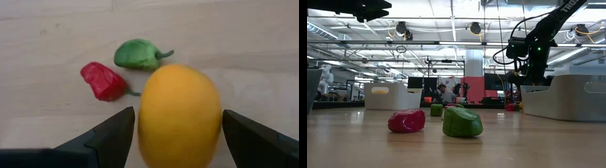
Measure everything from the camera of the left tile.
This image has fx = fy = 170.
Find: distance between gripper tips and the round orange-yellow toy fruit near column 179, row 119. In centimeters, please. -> About 1.6 centimeters.
